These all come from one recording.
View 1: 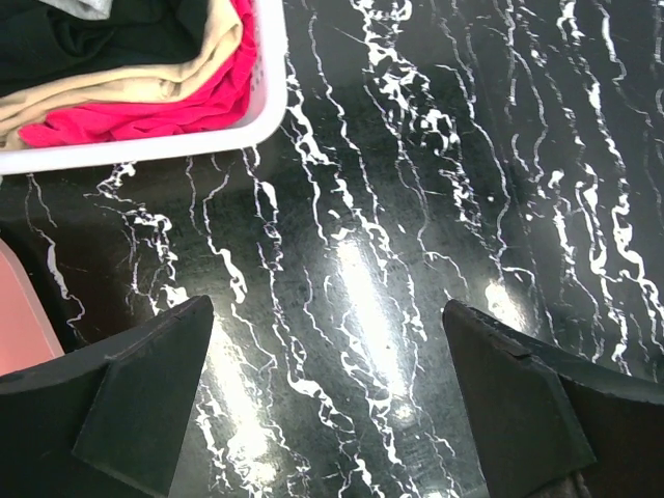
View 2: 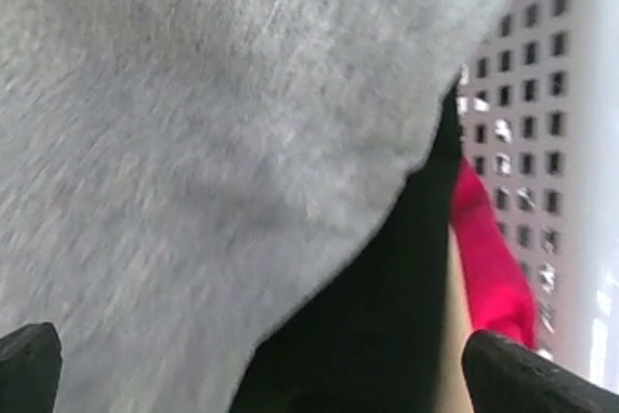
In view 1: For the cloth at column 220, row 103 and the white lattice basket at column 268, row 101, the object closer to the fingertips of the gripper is the white lattice basket.
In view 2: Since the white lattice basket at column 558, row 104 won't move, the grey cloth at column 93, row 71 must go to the right in the image to meet it.
